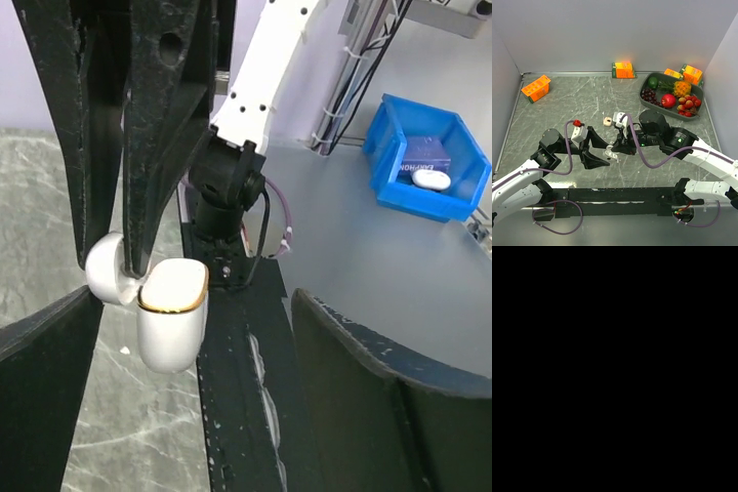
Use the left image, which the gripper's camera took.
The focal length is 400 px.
> how far sideways is the case @ (173, 328) from the tool tip
6 mm to the left
> What is the distance between the camera and the case @ (173, 328)?
127 mm
